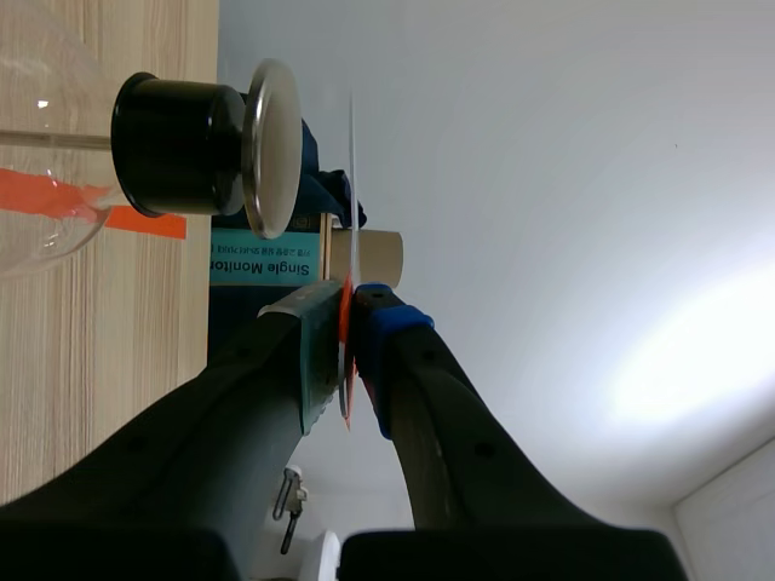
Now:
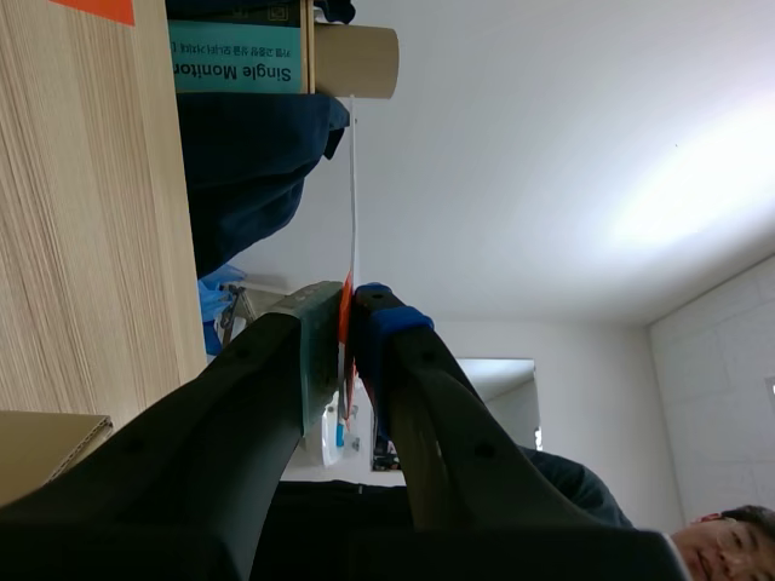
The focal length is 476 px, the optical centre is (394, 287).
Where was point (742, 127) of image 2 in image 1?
[724, 304]
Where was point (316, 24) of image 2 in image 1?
[333, 230]
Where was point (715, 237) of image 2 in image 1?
[723, 408]
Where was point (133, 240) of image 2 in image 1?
hidden
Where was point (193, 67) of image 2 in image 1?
[225, 263]
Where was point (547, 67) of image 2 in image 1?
[537, 254]
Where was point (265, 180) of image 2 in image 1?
hidden
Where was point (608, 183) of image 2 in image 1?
[606, 355]
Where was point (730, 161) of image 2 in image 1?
[720, 334]
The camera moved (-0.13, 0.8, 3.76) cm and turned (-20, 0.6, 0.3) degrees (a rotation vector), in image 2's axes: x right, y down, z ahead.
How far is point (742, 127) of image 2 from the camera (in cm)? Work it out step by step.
Same point in image 1: (724, 304)
Lens distortion: small
With the camera's turn undone = (724, 304) rotated by (20, -0.6, -0.3) degrees = (733, 131)
Shift in x = 733 - 742 = -9 px, too small to triangulate
Estimated depth ≈ 123.4 cm
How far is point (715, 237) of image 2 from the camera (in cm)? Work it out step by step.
Same point in image 1: (723, 408)
Lens distortion: small
With the camera's turn undone = (723, 408) rotated by (20, -0.6, -0.3) degrees = (708, 237)
Shift in x = 708 - 715 = -7 px, too small to triangulate
Estimated depth ≈ 174.0 cm
